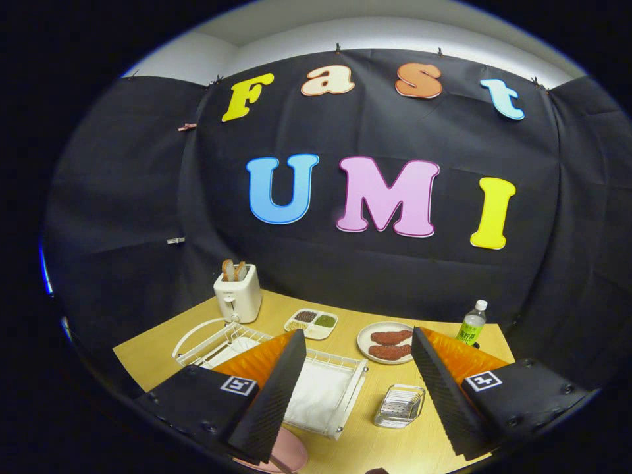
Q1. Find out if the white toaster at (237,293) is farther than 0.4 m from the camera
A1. yep

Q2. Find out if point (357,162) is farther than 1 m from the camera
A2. nope

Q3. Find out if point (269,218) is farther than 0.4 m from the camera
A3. yep

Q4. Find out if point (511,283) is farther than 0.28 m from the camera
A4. yep

